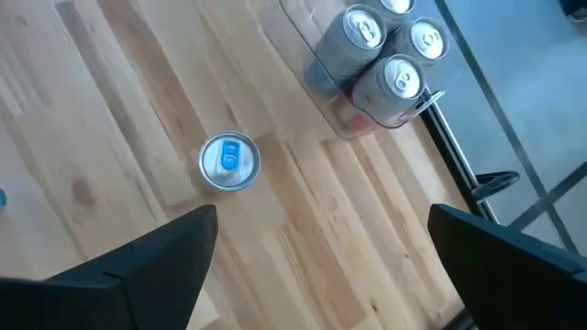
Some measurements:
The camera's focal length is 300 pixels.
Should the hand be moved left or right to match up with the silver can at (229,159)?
left
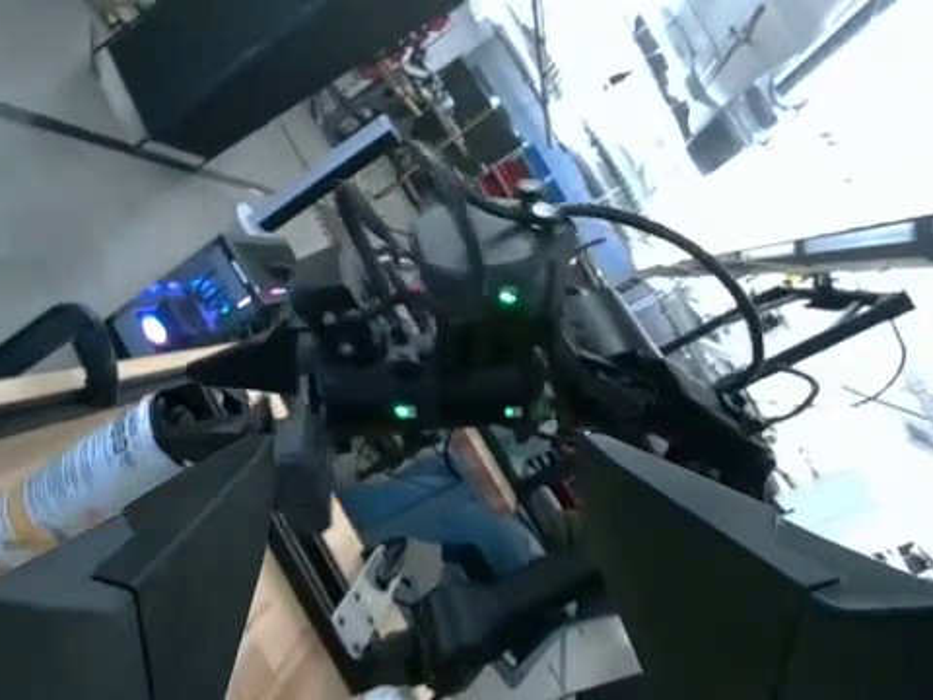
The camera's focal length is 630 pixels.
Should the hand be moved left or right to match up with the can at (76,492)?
left
